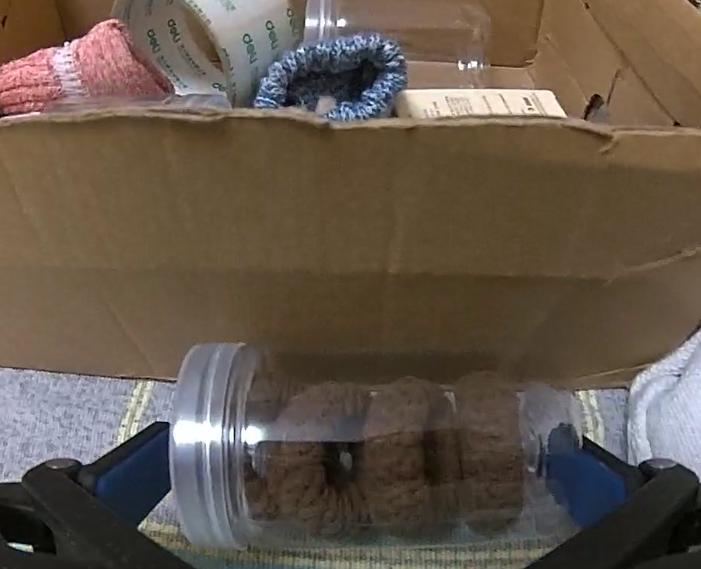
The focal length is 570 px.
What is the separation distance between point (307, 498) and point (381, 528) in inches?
0.78

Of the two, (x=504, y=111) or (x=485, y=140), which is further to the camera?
(x=504, y=111)

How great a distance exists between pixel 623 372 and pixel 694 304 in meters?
0.034

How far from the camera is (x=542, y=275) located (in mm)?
119

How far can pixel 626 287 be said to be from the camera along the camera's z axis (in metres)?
0.122

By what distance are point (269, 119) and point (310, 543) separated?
0.319 feet

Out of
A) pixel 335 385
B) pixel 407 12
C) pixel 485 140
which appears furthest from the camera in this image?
pixel 407 12

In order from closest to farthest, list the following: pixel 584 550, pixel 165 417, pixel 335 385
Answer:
pixel 584 550 → pixel 335 385 → pixel 165 417

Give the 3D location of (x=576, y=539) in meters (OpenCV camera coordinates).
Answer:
(0.032, 0.036, 0.070)

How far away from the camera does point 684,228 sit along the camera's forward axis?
0.108 metres

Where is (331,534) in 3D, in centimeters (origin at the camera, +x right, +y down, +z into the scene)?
(-0.5, 5.8, 12.3)

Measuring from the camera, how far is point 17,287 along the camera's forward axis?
0.426 ft

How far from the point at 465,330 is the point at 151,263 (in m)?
0.075

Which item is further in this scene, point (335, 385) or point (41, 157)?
point (335, 385)

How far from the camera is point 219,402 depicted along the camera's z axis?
0.379ft

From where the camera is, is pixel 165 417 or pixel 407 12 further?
pixel 407 12

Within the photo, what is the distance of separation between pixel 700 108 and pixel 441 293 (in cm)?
9.9

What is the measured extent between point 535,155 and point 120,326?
11.1 centimetres

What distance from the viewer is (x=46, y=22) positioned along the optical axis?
261 millimetres

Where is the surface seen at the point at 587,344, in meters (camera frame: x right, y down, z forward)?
(0.063, 0.016, 0.141)

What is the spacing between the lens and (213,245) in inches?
4.45

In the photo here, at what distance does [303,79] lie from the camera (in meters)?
0.185

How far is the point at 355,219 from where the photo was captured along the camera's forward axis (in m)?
0.107
